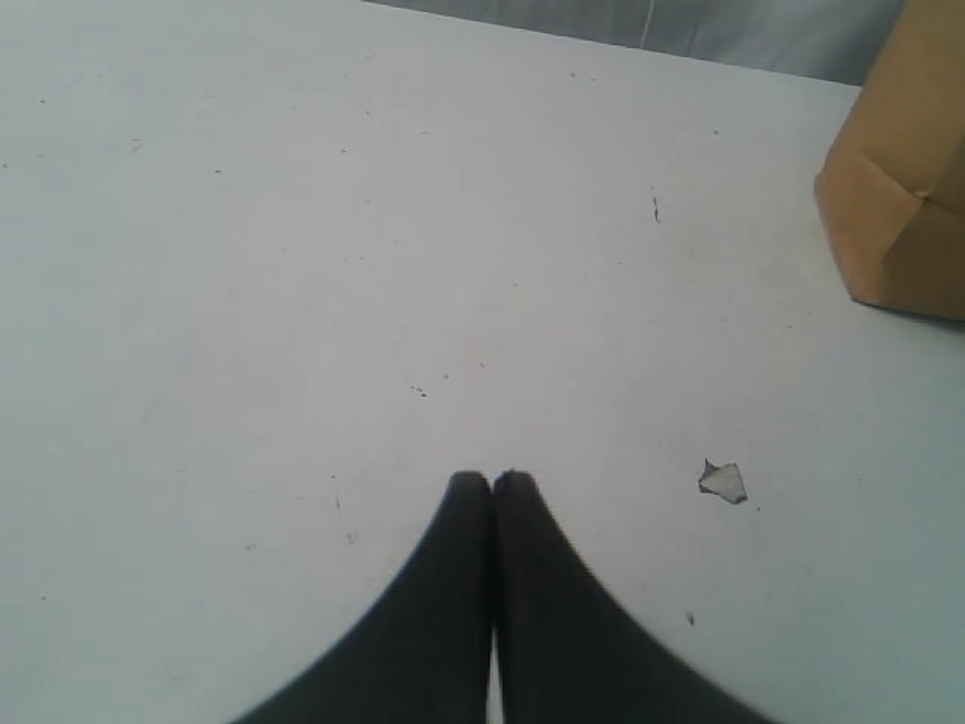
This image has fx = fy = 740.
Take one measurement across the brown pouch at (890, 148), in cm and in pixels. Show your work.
Physical size ≈ 16.4 cm
Edge pixels: (890, 36), (890, 306)
Size in pixels = 306 - 36 = 270 px
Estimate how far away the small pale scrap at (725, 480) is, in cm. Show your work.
Physical size ≈ 1.8 cm
Edge pixels: (703, 472), (744, 487)
Size in pixels = sqrt((744 - 703)^2 + (487 - 472)^2) = 44 px
Distance = focal length * physical size / size in pixels = 740 * 1.8 / 44 = 30.3 cm
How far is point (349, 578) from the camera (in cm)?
26.4
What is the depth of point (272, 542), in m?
0.27
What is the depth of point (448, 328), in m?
0.37
